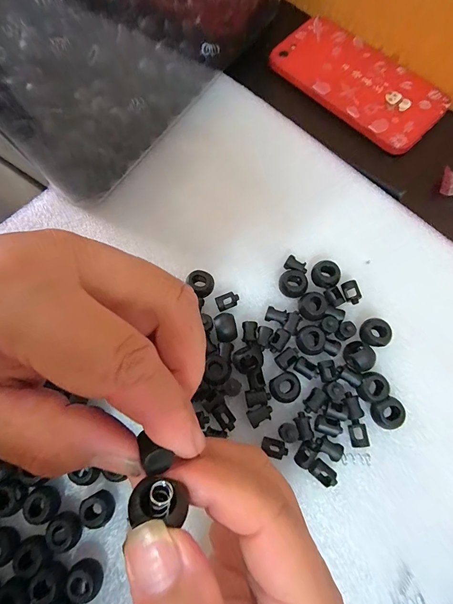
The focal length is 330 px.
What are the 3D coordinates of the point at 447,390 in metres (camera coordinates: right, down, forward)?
(0.133, 0.053, 0.199)

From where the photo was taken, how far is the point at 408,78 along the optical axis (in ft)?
0.875

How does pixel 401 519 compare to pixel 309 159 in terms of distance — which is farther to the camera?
pixel 309 159

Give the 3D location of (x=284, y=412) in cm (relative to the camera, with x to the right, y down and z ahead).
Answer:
(3.4, 6.6, 19.6)

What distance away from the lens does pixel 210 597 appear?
0.301 feet

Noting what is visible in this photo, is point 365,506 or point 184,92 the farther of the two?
point 184,92

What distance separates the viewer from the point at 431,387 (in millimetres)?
200

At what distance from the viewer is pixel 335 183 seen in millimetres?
241

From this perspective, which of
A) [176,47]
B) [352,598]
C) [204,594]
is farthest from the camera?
[176,47]

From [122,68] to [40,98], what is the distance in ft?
0.206

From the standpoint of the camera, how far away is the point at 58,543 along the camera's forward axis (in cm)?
17.0

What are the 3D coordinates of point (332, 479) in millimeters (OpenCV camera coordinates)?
(57, 96, 179)

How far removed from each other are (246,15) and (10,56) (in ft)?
0.573

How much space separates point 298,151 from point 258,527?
0.241 meters

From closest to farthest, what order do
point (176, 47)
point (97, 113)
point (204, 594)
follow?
point (204, 594)
point (97, 113)
point (176, 47)

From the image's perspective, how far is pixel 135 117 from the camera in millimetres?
229

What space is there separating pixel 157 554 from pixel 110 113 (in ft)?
0.772

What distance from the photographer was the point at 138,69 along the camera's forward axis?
237 mm

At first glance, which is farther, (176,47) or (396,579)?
(176,47)

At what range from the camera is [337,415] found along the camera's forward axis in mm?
190

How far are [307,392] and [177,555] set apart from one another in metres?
0.125

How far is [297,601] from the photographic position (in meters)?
0.099

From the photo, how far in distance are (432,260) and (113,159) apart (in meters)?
0.225
